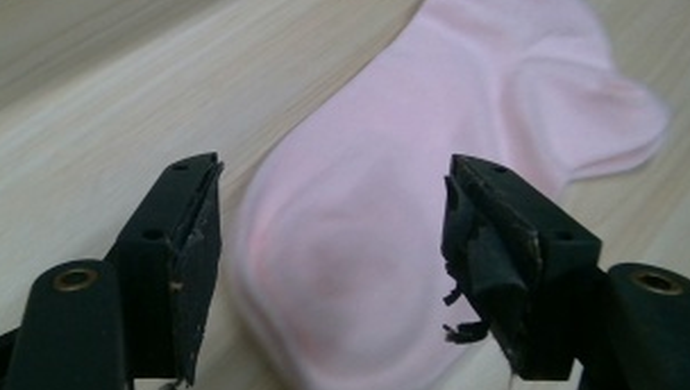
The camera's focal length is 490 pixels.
Question: Quick sanity check: the surface at (607, 257) more than 30 centimeters out from the camera? Return a boolean.
Answer: false

Question: For the log: distance between the surface at (243, 329) and the surface at (620, 94)? Measure in cm. Digits only.
Answer: 17.7

Question: The surface at (243, 329) is how far from the camera? Measure in cm. Digits only.
Answer: 13.2

Question: how far between the surface at (634, 51) and the surface at (396, 388)
Measure in cm. Digits only.
Answer: 18.4

Question: depth check: the surface at (452, 132) vs the surface at (634, 51), which is farther
Answer: surface at (634, 51)

Question: Are the camera and the surface at (396, 388) separated by more than 30 centimeters? Return a boolean.
Answer: false

